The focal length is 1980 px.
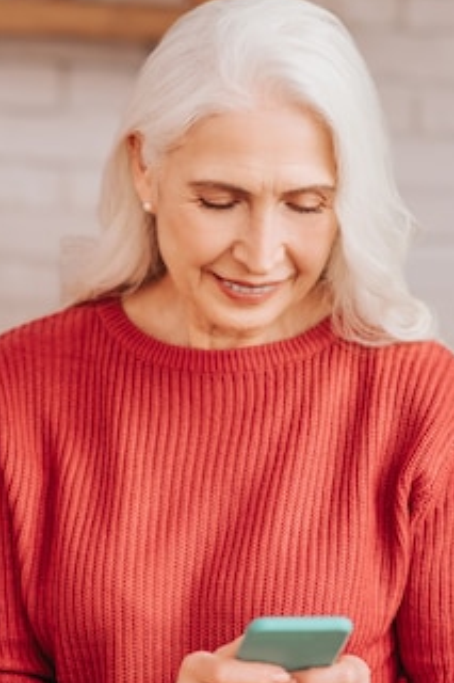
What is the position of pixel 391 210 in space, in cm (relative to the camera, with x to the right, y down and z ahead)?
(17, -13, 201)

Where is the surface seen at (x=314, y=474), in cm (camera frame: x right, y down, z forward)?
(9, 13, 199)

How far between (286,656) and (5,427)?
564mm

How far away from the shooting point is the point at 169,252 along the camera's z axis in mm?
2023

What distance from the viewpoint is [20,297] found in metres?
3.76

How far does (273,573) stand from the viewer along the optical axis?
194 centimetres

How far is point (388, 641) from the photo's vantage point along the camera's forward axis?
1.97 m

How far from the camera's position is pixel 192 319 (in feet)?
6.84

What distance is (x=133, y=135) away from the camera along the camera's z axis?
6.70ft

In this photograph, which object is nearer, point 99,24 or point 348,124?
point 348,124

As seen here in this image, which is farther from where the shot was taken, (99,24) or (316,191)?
(99,24)

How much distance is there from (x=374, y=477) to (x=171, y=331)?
0.28 m

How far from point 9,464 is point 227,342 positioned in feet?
0.86

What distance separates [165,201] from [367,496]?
36cm

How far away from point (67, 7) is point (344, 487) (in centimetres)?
173

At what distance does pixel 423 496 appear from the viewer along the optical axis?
6.37 feet

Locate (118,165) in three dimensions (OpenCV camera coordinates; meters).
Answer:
(-0.11, -0.18, 2.09)

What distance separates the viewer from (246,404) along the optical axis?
6.67 feet

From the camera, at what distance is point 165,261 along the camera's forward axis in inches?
82.3

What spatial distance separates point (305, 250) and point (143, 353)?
9.3 inches
